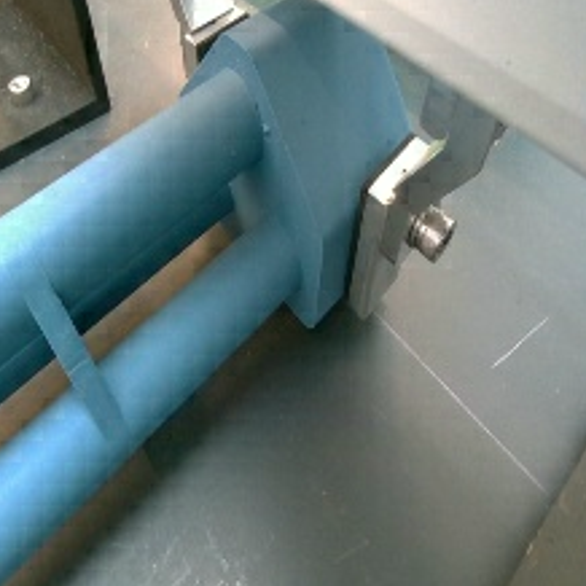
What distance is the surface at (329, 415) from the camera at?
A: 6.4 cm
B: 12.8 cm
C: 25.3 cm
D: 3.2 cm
B
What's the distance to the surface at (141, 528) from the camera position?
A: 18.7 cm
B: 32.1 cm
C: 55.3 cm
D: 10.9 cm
D
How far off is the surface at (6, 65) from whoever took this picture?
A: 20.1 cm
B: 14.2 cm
A
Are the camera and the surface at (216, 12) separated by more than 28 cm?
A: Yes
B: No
B
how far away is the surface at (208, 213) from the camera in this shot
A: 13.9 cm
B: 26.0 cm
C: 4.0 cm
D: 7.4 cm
A
